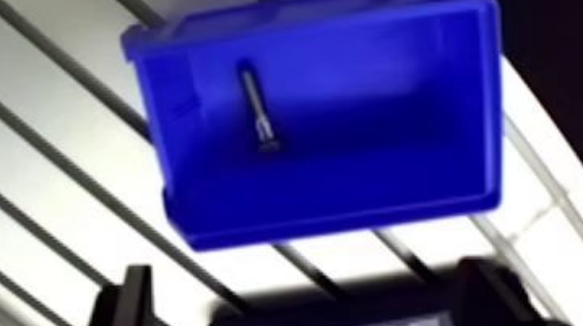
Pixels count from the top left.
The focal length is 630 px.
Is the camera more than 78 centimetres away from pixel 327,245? no
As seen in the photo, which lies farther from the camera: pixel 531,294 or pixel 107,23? pixel 531,294
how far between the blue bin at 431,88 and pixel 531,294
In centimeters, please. 17.5 centimetres
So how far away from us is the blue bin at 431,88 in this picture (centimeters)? 33.9 centimetres
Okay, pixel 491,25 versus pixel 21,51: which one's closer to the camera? pixel 491,25
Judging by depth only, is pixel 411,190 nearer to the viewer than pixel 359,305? yes
